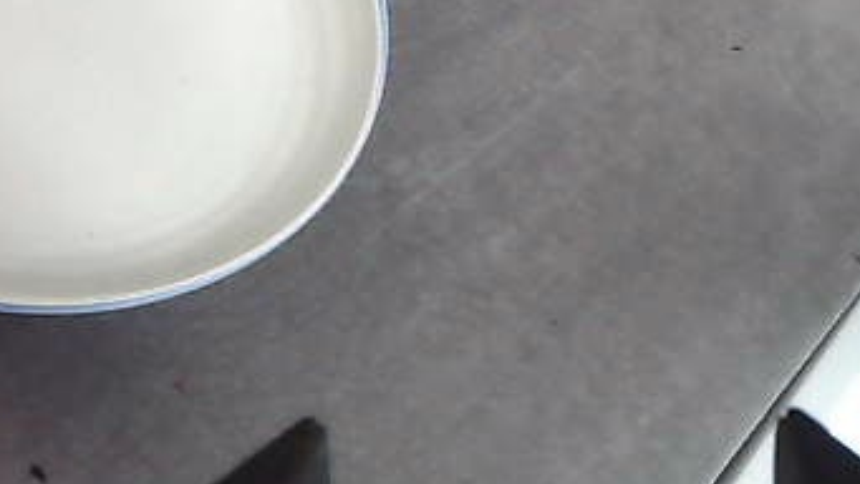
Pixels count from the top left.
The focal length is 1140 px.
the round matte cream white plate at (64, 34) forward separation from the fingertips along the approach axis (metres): 0.222
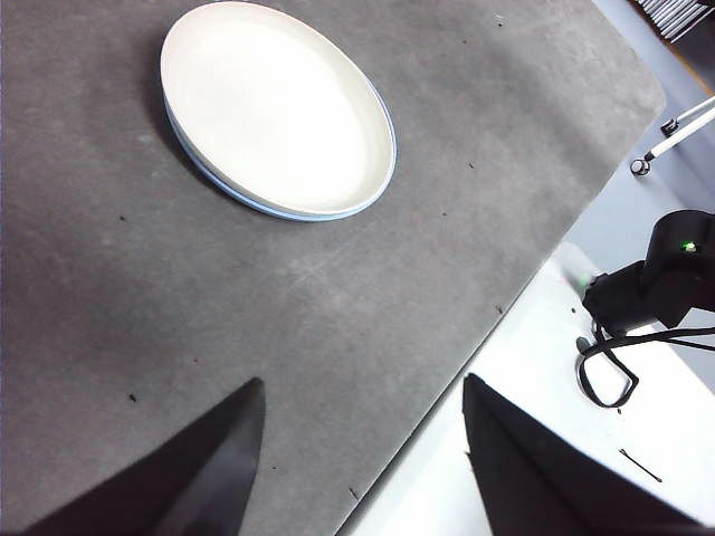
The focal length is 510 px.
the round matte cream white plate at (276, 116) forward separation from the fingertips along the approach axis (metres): 0.355
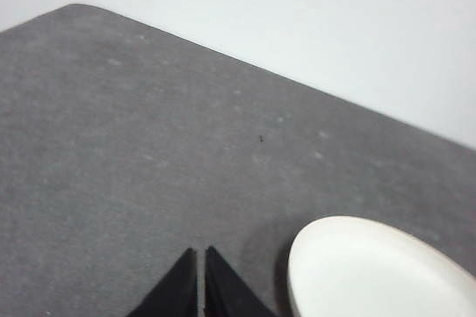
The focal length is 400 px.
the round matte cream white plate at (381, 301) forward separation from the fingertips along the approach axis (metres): 0.151
